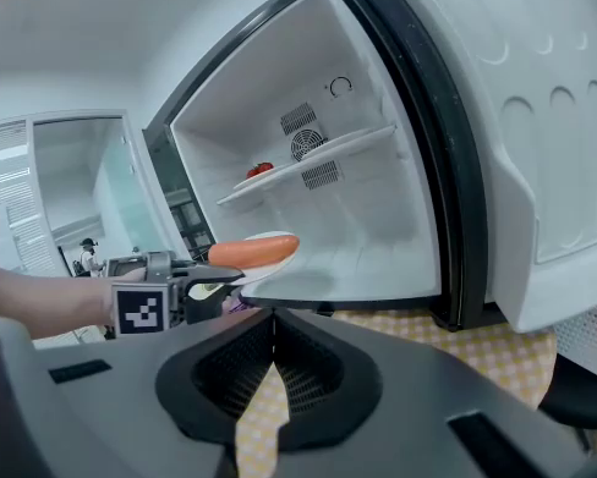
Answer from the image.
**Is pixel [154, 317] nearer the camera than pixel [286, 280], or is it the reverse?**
pixel [154, 317]

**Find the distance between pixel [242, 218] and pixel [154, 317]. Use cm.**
about 29.6 centimeters

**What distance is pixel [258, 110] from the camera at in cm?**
about 36.1 centimeters

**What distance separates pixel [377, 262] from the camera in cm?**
about 31.6 centimeters

